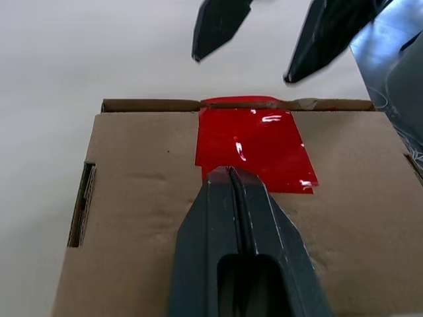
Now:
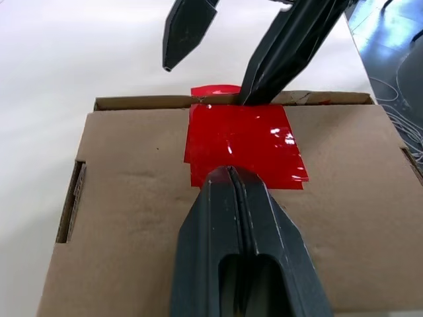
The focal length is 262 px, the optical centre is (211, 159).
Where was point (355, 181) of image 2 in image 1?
[365, 186]
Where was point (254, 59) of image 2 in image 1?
moved
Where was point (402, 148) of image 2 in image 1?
[405, 155]
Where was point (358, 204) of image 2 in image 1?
[369, 207]
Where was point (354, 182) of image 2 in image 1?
[364, 187]
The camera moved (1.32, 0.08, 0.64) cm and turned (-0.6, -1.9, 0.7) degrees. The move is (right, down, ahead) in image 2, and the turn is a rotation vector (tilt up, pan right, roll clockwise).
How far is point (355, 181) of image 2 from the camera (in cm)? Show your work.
In image 1: (365, 186)
Lens distortion: small
Corrected for the turn = (365, 186) rotated by (0.6, 1.9, -0.7) degrees = (377, 182)
Disparity in x = 377 - 355 = 22 px
Pixels from centre = 377 - 211 = 166 px
Depth = (focal length * move right - pixels from centre * move ahead) / disparity = (262 * 1.32 - 166 * 0.64) / 22 = (345.84 - 106.24) / 22 = 239.6 / 22 = 10.9 cm
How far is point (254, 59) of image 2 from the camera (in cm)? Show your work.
In image 1: it moved, so can't triangulate
Depth ~ 12.4 cm
